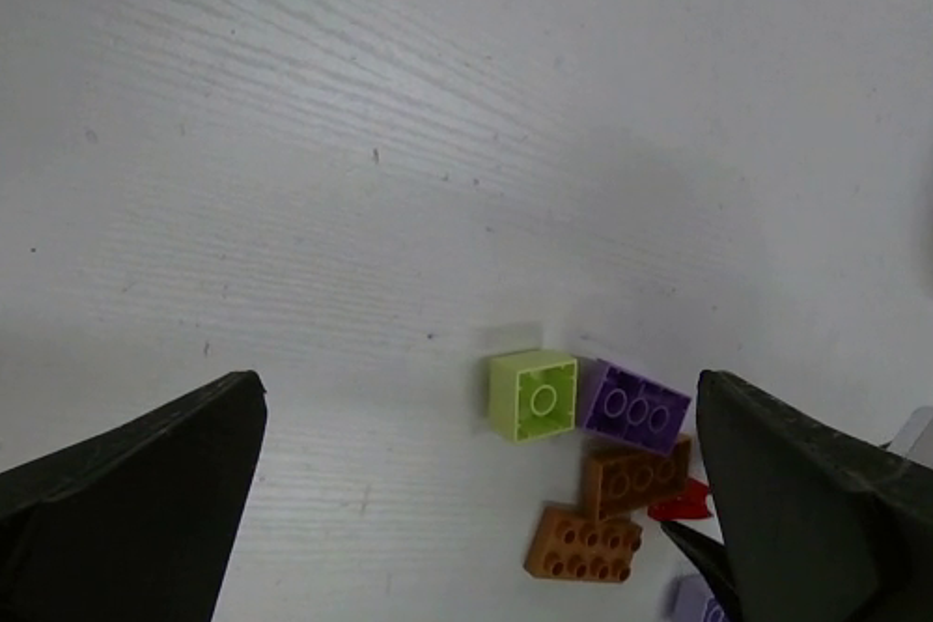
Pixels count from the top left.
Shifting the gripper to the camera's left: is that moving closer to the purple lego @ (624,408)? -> no
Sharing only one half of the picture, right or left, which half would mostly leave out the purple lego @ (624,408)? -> left
